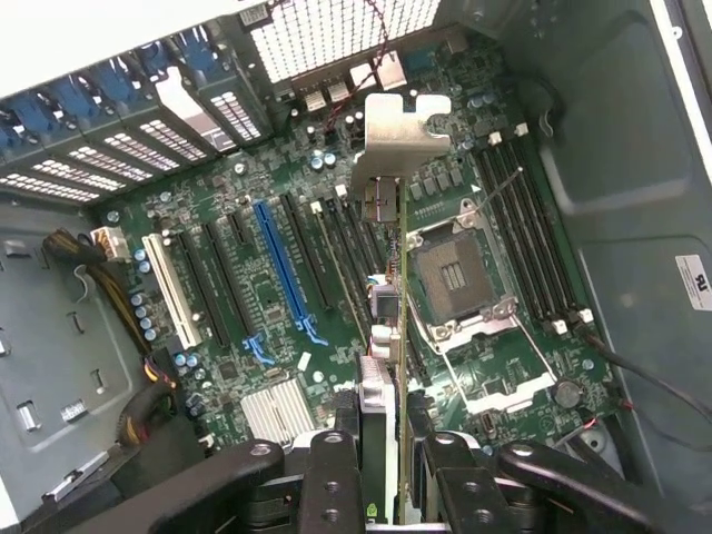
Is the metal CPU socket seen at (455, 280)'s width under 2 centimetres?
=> No.
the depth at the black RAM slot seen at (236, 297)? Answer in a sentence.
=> Seen from the camera, the black RAM slot seen at (236, 297) lies at a depth of 31 centimetres.
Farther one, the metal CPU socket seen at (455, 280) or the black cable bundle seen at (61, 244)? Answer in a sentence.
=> Between the metal CPU socket seen at (455, 280) and the black cable bundle seen at (61, 244), the object deeper in the scene is the metal CPU socket.
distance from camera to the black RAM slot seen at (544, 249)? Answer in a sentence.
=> From where the picture was taken, the black RAM slot seen at (544, 249) is about 33 centimetres away.
